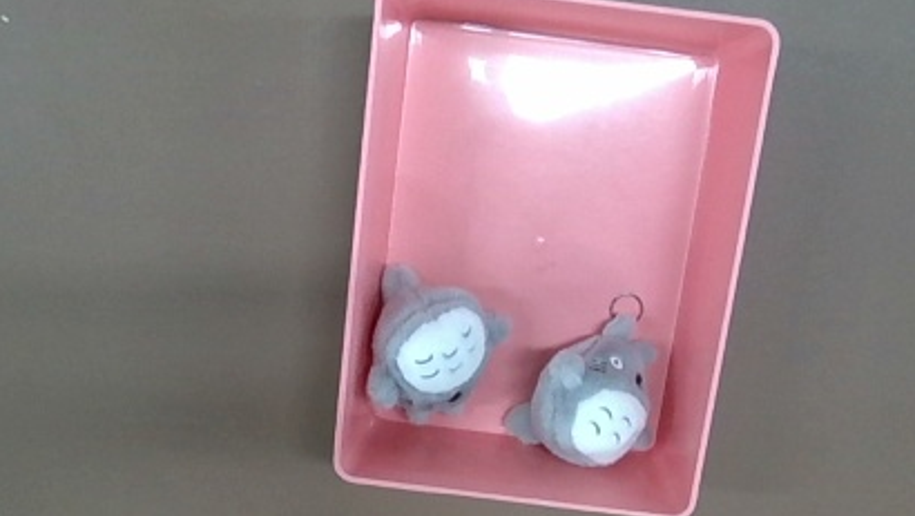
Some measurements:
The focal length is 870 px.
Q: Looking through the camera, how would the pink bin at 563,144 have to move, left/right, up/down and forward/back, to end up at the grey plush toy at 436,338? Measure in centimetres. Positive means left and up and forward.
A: (+9, -14, -3)
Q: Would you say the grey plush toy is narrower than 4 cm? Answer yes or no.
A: No
